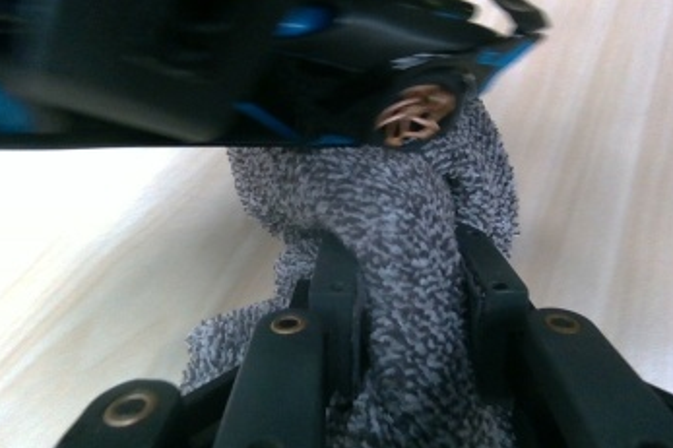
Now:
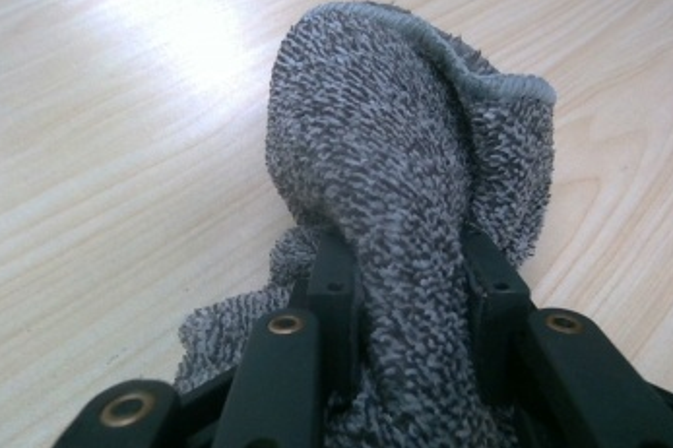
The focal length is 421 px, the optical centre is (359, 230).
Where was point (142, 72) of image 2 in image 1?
out of view
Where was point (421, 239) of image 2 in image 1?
moved
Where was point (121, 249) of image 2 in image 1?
out of view
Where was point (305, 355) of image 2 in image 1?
on the gripper
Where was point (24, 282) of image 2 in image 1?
out of view
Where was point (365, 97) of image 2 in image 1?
out of view
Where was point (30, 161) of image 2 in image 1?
out of view
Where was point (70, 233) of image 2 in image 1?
out of view
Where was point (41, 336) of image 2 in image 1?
out of view
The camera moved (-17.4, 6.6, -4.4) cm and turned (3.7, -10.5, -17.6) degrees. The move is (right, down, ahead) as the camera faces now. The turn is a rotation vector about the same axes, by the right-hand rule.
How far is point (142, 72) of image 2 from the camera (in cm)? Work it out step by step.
In image 1: out of view, so can't triangulate
Estimated depth: about 19.8 cm
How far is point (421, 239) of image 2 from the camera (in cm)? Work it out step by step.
In image 1: it moved, so can't triangulate
Estimated depth: about 8.0 cm
